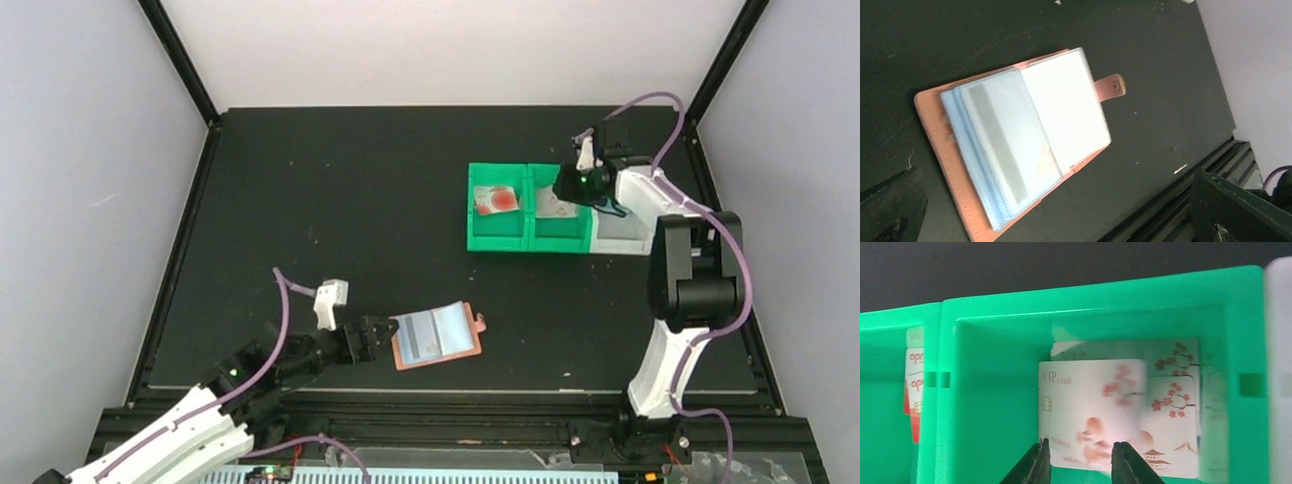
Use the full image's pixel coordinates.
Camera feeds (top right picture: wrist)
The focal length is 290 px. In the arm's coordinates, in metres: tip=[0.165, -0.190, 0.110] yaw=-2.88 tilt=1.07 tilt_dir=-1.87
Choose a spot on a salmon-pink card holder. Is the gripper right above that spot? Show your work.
Salmon-pink card holder: pixel (1020, 143)
Where the gripper would land: (930, 192)
Offset right in the picture ≈ 0.054 m
Offset up in the picture ≈ 0.035 m
Picture right, in the arm's axes = (cos(yaw), sin(yaw)) = (cos(-2.88), sin(-2.88)) = (-0.966, -0.259)
Picture up, in the arm's axes = (-sin(yaw), cos(yaw)) = (0.259, -0.966)
Move = offset right * picture right + offset up * picture up = 0.054 * (-0.966, -0.259) + 0.035 * (0.259, -0.966) = (-0.043, -0.048) m
Goal = tip + move = (0.165, -0.190) + (-0.043, -0.048) = (0.122, -0.238) m
Distance to move = sqrt((-0.043)^2 + (-0.048)^2) = 0.064 m
Lined up (within 0.02 m)? 0.064 >= 0.02, so no
